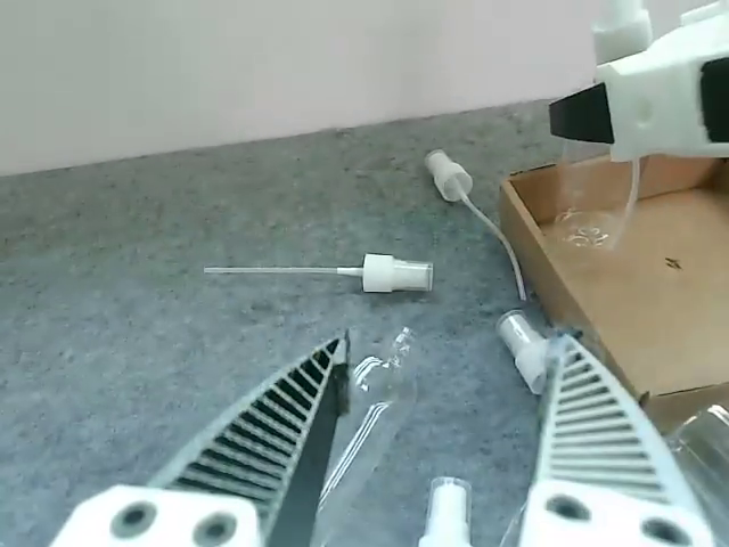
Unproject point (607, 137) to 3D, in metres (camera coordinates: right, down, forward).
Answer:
(0.098, -0.054, 0.207)

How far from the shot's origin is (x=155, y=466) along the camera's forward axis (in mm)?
255

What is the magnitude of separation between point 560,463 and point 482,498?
15.3 centimetres

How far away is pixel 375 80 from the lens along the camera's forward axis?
43.1 centimetres

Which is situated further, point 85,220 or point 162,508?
point 85,220

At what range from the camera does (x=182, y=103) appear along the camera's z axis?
44.0cm

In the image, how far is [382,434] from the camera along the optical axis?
9.85 inches

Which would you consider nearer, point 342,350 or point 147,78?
point 342,350

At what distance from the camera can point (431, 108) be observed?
449 mm

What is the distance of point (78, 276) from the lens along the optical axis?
0.369 m

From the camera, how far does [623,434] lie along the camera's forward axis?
91mm

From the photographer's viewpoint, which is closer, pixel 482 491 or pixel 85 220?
pixel 482 491

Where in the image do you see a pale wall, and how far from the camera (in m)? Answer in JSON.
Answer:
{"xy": [228, 68], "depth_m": 0.422}

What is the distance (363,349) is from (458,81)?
26.3cm

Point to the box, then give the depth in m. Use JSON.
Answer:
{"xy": [639, 296], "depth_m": 0.285}

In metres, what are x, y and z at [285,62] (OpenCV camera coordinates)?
(-0.064, -0.170, 0.419)

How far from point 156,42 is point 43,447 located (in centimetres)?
30.4

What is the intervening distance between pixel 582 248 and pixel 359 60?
23.4 cm

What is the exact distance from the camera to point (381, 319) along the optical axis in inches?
11.83

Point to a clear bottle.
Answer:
[376, 399]
